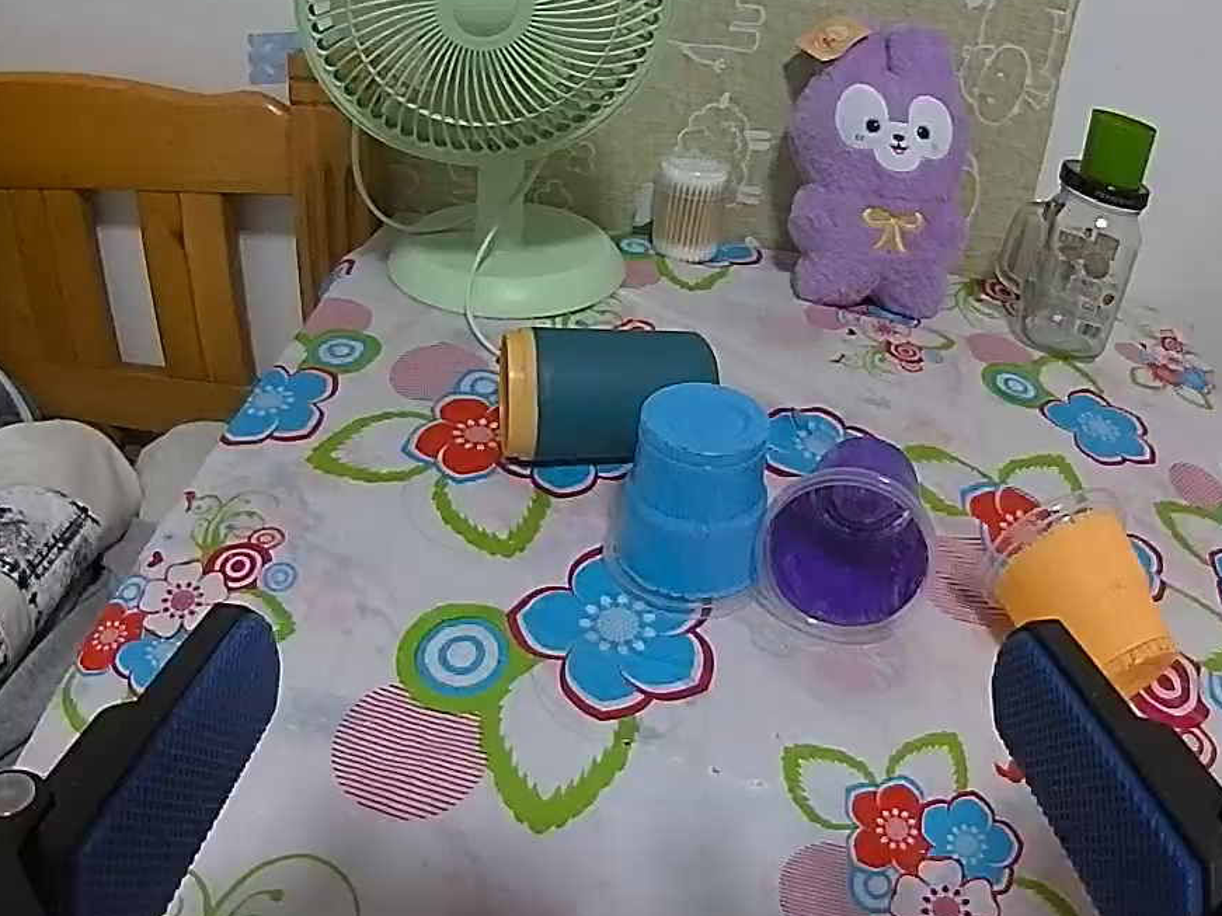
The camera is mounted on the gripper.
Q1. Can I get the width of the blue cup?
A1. 58 millimeters.

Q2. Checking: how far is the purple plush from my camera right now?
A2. 598 millimeters.

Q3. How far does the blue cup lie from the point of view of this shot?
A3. 344 millimeters.

